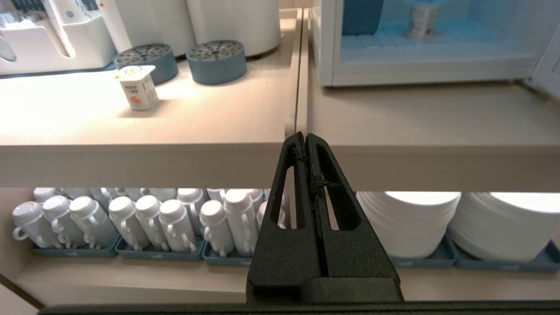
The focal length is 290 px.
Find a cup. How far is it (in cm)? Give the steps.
Pixel: (136, 87)
Edge pixels: (135, 65), (140, 110)
Apparent size = √((140 − 135)² + (110 − 65)²) = 45 px
Physical size ≈ 7.9 cm
Distance from the camera = focal length × physical size ÷ apparent size = 290 × 7.9 ÷ 45 = 50.9 cm
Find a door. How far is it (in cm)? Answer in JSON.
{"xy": [544, 65], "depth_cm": 43.2}
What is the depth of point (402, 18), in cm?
61.2
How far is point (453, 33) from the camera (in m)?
0.54
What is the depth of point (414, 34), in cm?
53.4
